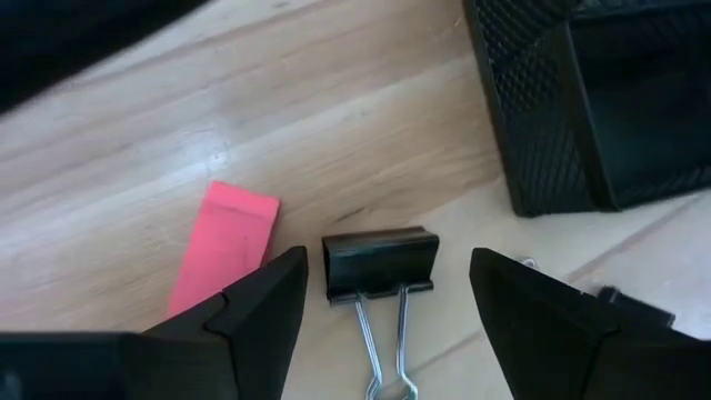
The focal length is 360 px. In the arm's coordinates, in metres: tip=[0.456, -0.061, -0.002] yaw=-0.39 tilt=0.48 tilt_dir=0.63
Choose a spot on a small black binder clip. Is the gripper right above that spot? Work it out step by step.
Small black binder clip: pixel (379, 258)
Going straight down, the gripper lands at: (391, 266)
Error right in the picture ≈ -0.006 m
Error up in the picture ≈ 0.003 m
Picture right, in the arm's axes = (cos(yaw), sin(yaw)) = (cos(-0.39), sin(-0.39)) = (0.925, -0.380)
Picture up, in the arm's axes = (-sin(yaw), cos(yaw)) = (0.380, 0.925)
Move = error right × picture right + error up × picture up = -0.006 × (0.925, -0.380) + 0.003 × (0.380, 0.925) = (-0.004, 0.005) m
Target = tip + move = (0.456, -0.061) + (-0.004, 0.005) = (0.452, -0.056) m
Distance to move = √((-0.004)² + 0.005²) = 0.006 m
Lined up (within 0.02 m)? 0.006 < 0.02, so yes
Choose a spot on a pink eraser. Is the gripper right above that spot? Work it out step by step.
Pink eraser: pixel (228, 245)
Going straight down, the gripper lands at: (391, 266)
Error right in the picture ≈ -0.047 m
Error up in the picture ≈ 0.007 m
Picture right, in the arm's axes = (cos(yaw), sin(yaw)) = (cos(-0.39), sin(-0.39)) = (0.925, -0.380)
Picture up, in the arm's axes = (-sin(yaw), cos(yaw)) = (0.380, 0.925)
Move = error right × picture right + error up × picture up = -0.047 × (0.925, -0.380) + 0.007 × (0.380, 0.925) = (-0.041, 0.024) m
Target = tip + move = (0.456, -0.061) + (-0.041, 0.024) = (0.415, -0.037) m
Distance to move = √((-0.041)² + 0.024²) = 0.048 m
Lined up (within 0.02 m)? 0.048 ≥ 0.02, so no
